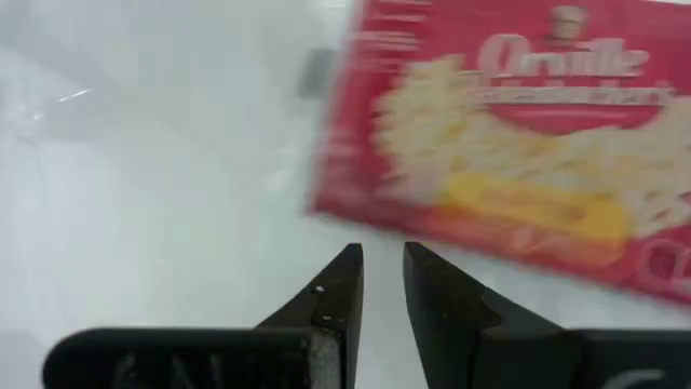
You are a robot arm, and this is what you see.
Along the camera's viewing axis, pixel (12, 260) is 6.5 inches out.
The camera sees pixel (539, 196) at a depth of 4.6 inches.
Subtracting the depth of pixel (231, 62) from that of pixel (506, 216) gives -1.7 inches.
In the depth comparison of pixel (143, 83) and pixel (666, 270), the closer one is pixel (666, 270).
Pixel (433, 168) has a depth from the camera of 4.8 inches.
